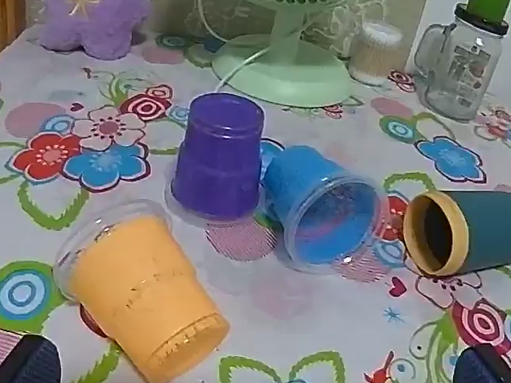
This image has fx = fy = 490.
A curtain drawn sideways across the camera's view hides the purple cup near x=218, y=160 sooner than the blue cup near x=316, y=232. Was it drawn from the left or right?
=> left
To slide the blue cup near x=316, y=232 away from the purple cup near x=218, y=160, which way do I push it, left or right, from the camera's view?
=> right
